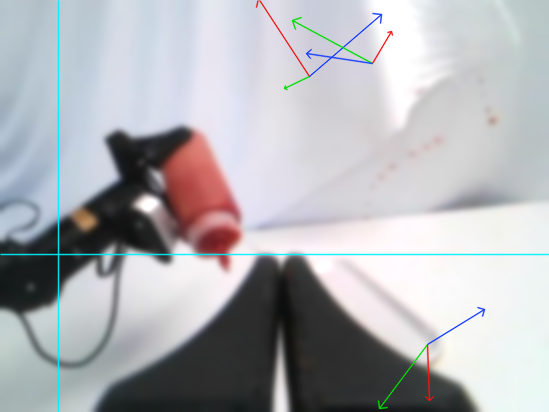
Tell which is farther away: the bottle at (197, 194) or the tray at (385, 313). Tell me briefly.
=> The tray lies farther out.
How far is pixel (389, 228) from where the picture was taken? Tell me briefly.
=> Around 0.725 meters.
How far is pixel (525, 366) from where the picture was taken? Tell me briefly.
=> Maybe 0.401 meters.
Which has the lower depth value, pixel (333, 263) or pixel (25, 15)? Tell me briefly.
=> Closer: pixel (333, 263)
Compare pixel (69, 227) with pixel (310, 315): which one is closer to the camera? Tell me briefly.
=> Pixel (310, 315), it seems.
